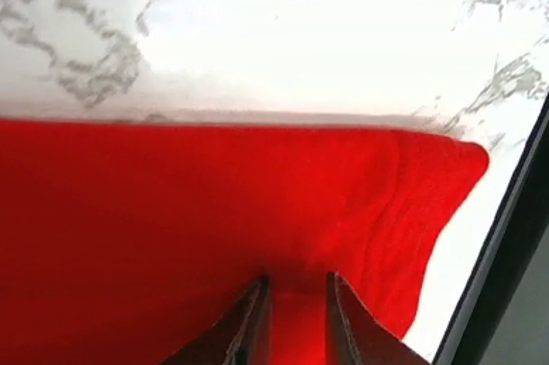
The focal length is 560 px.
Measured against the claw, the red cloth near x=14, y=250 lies left.
